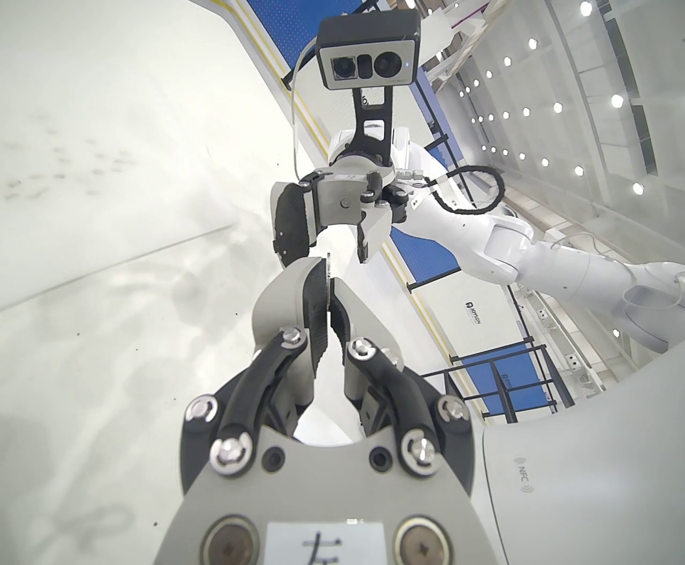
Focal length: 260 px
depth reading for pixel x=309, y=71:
9 ft
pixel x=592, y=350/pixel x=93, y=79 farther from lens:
Pixel x=592, y=350
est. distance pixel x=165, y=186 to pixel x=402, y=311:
12 ft
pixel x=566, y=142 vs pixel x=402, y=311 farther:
Pixel x=566, y=142
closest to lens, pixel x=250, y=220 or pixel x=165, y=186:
Pixel x=165, y=186
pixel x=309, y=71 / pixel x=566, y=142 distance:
17 ft
